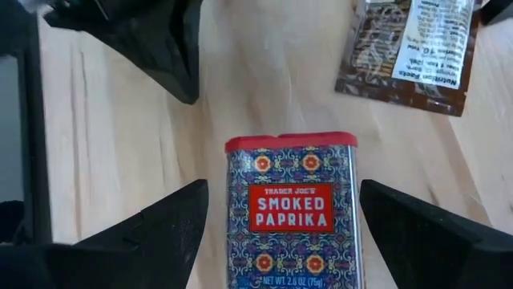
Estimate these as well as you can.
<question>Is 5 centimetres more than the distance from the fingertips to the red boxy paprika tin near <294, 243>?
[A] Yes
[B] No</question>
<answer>[A]</answer>
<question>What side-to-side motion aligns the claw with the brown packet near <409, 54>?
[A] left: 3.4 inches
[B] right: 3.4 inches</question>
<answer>[B]</answer>
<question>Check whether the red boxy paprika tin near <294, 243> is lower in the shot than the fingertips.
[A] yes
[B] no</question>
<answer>[A]</answer>
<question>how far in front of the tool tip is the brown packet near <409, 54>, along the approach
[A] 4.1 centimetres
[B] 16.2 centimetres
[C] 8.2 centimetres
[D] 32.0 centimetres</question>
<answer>[C]</answer>
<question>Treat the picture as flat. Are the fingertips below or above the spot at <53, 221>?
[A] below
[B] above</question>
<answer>[B]</answer>
